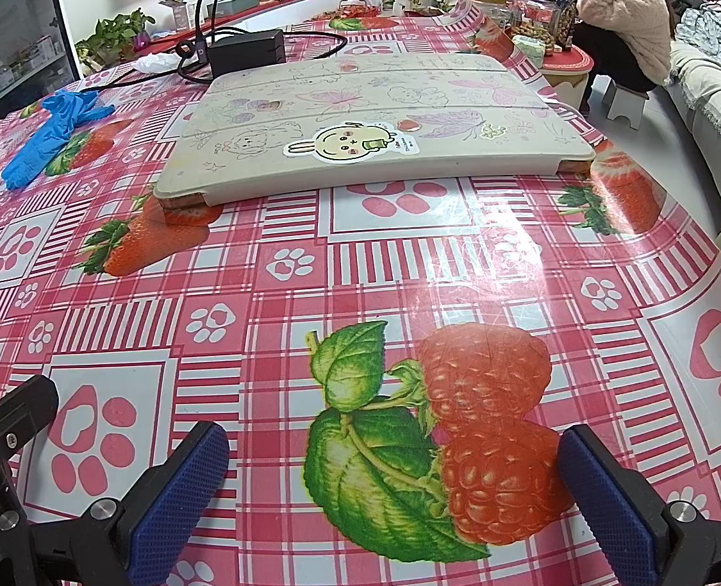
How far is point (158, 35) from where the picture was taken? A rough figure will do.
Somewhere near 64 inches.
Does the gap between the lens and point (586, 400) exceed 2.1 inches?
yes
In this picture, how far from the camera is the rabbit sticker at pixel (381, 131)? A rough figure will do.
8 inches, roughly.
